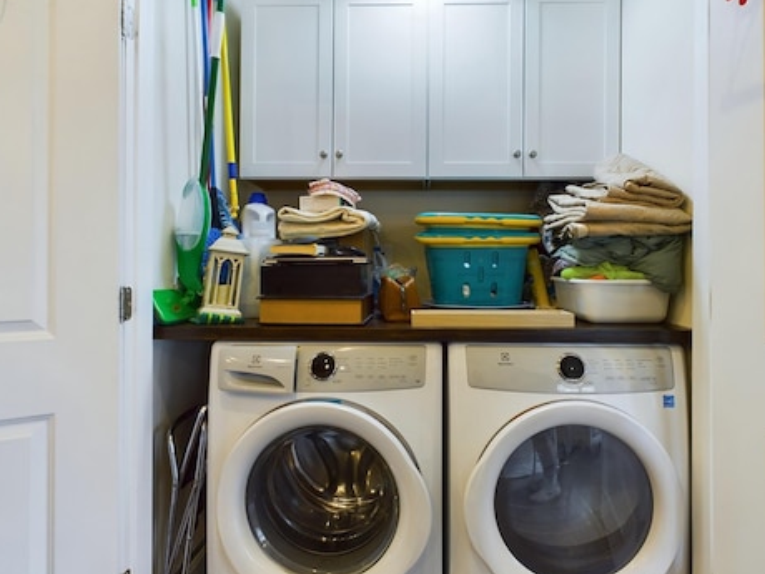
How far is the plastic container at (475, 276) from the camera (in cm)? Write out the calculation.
Endpoints: (426, 272), (526, 272)
Actual span ≈ 31.5 cm
Span in pixels = 526 − 426 = 100 px
Focal length ≈ 440 px
Distance from the camera = focal length × actual span / span in pixels = 440 × 31.5 / 100 = 138.6 cm
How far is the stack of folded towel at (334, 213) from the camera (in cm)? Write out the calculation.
Endpoints: (277, 227), (377, 218)
Actual span ≈ 30.8 cm
Span in pixels = √((377 − 277)² + (227 − 218)²) = 100 px
Distance from the camera = focal length × actual span / span in pixels = 440 × 30.8 / 100 = 135.5 cm
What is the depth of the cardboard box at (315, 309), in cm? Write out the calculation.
Endpoints: (258, 312), (372, 311)
Actual span ≈ 32.7 cm
Span in pixels = √((372 − 258)² + (312 − 311)²) = 114 px
Distance from the camera = focal length × actual span / span in pixels = 440 × 32.7 / 114 = 126.2 cm
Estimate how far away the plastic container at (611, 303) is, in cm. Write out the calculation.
Endpoints: (554, 297), (670, 300)
Actual span ≈ 32.9 cm
Span in pixels = √((670 − 554)² + (300 − 297)²) = 116 px
Distance from the camera = focal length × actual span / span in pixels = 440 × 32.9 / 116 = 124.8 cm
